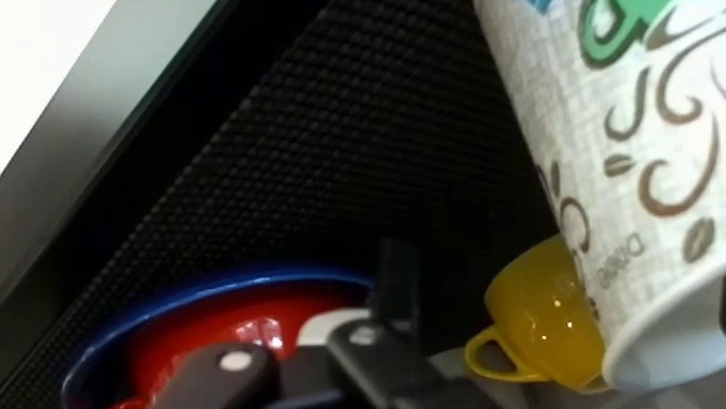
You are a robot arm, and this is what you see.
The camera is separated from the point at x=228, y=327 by 0.286m.
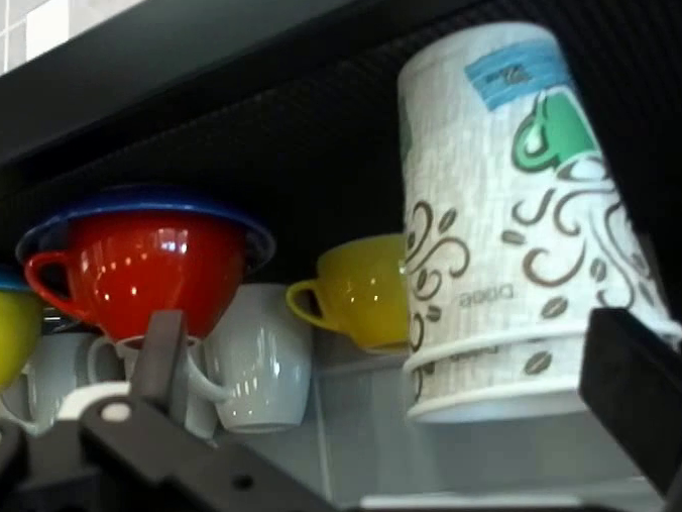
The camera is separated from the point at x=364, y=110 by 0.305m.
